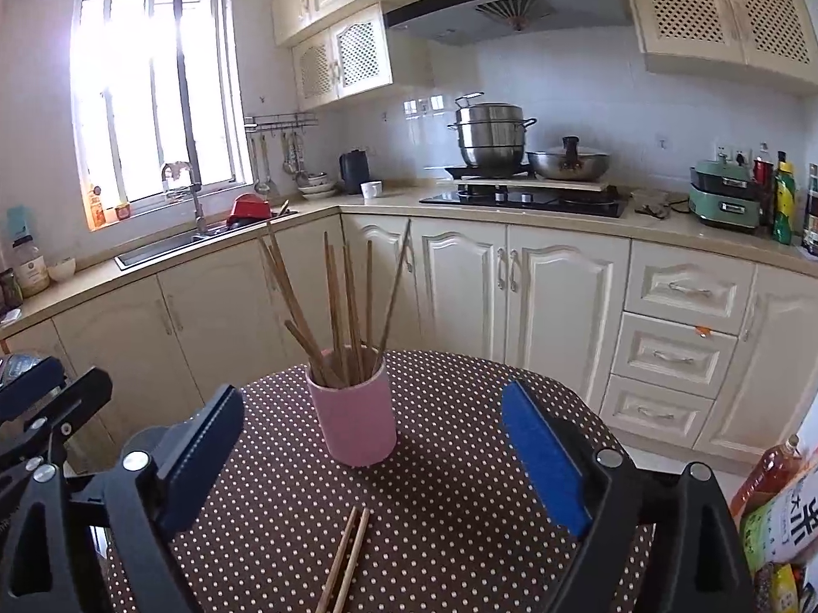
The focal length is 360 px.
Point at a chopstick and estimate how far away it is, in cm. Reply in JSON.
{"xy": [346, 535], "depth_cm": 27.3}
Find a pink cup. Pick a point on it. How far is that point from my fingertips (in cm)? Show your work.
Where the fingertips would meet: pixel (375, 387), depth ≈ 12.9 cm
Pink cup: pixel (356, 416), depth ≈ 33.5 cm
Ahead = object depth - fingertip depth = 33.5 - 12.9 = 20.6 cm
Right of the fingertips ≈ -1.7 cm
Down from the fingertips ≈ 8.9 cm
Distance = √(ahead² + right² + down²) = √(20.6² + (-1.7)² + 8.9²) = 22.5 cm
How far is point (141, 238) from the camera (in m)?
1.502
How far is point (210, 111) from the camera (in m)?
1.726
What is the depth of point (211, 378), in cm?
131.7
